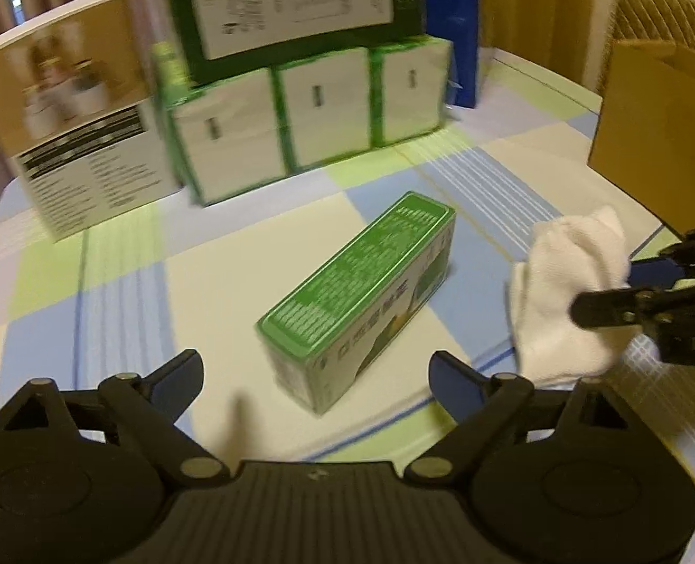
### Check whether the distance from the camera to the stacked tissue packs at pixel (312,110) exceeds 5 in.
yes

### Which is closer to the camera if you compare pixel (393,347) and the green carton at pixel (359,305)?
The green carton at pixel (359,305) sits closer.

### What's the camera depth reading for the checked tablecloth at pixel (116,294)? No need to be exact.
Around 9 in.

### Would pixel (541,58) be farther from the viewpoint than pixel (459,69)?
yes

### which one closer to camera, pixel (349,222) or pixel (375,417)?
That would be pixel (375,417).

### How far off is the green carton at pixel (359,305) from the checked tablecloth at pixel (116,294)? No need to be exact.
That's roughly 7 in.

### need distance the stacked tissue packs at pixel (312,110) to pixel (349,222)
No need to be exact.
About 4 in apart.

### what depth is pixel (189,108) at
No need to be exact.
9 in.

